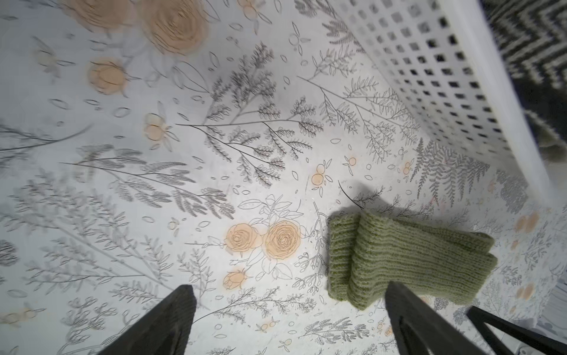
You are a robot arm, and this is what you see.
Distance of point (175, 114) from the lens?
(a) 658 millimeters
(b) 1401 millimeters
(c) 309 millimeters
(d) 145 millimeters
(d)
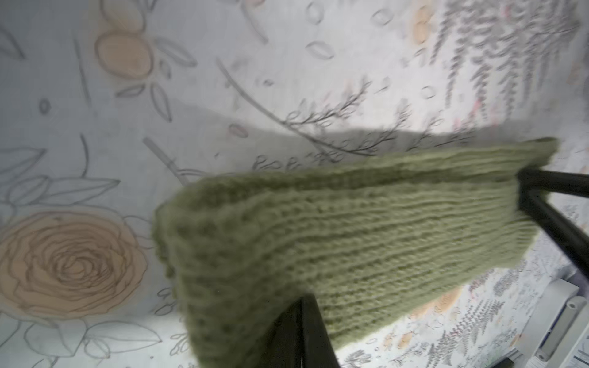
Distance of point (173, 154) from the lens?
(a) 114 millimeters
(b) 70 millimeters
(b)
